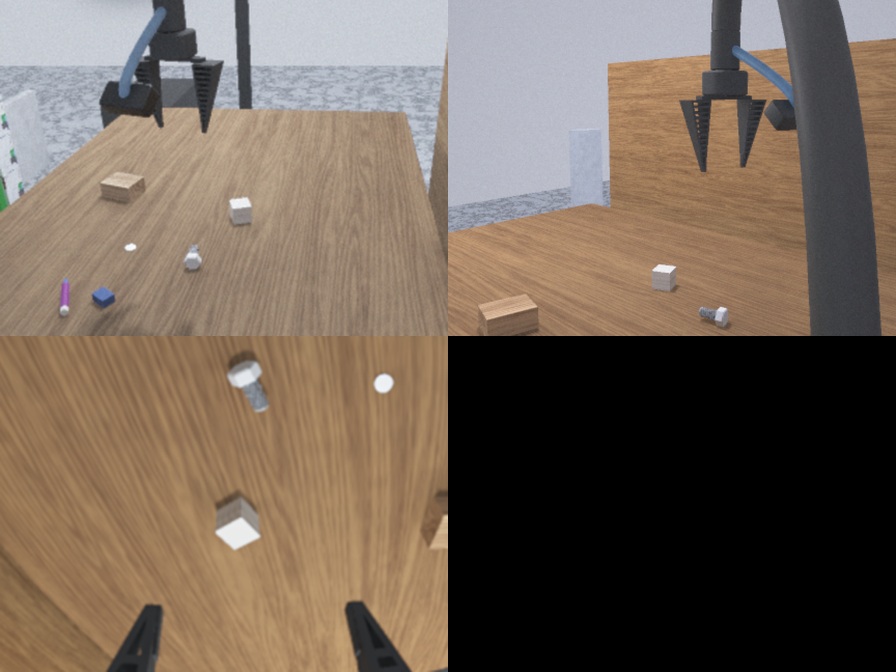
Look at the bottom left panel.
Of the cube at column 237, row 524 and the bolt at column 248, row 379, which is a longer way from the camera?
cube
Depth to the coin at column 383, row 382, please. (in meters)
0.316
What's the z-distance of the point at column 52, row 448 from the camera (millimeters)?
373
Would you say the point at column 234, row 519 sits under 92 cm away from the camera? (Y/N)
Y
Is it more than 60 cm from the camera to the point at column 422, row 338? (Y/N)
N
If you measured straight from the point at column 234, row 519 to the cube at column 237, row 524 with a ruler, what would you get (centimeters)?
0.6
